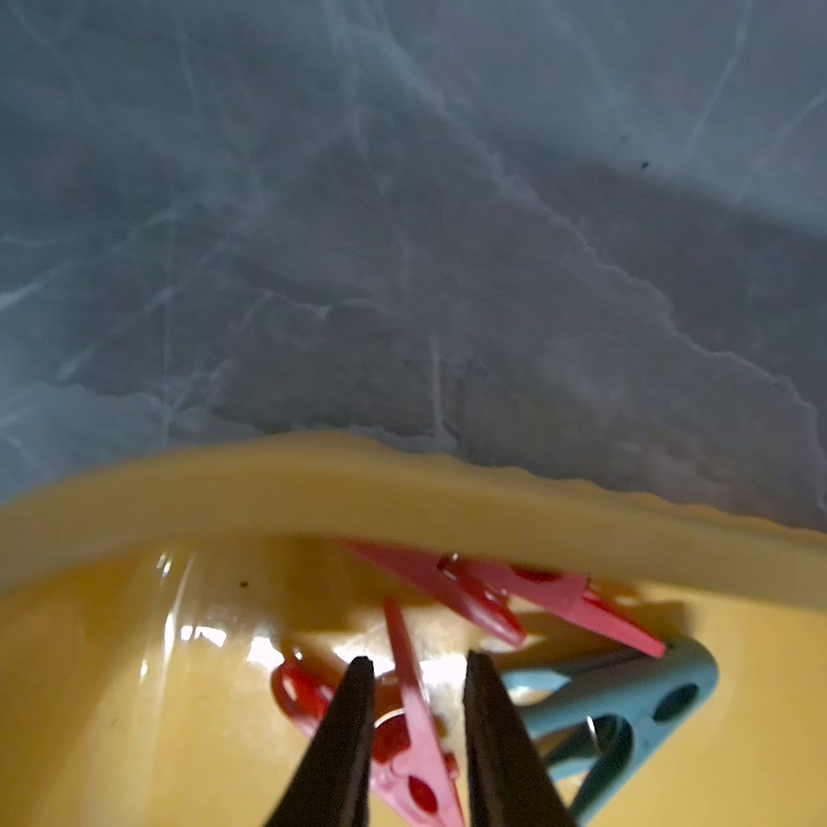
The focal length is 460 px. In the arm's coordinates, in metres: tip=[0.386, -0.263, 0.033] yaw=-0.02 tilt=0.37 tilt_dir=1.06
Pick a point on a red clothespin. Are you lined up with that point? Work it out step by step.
Red clothespin: at (414, 768)
Spot straight below the gripper: (417, 636)
Gap right in the picture: about -0.001 m
Gap up in the picture: about -0.029 m
Picture right, in the arm's axes = (cos(yaw), sin(yaw)) = (cos(-0.02), sin(-0.02)) = (1.000, -0.020)
Picture up, in the arm's axes = (-sin(yaw), cos(yaw)) = (0.020, 1.000)
Move = gap right * picture right + gap up * picture up = -0.001 * (1.000, -0.020) + (-0.029) * (0.020, 1.000) = (-0.002, -0.029) m
Target = tip + move = (0.386, -0.263) + (-0.002, -0.029) = (0.384, -0.292) m
Length of the move = sqrt((-0.002)^2 + (-0.029)^2) = 0.029 m
Lined up (within 0.02 m)? 0.029 >= 0.02, so no
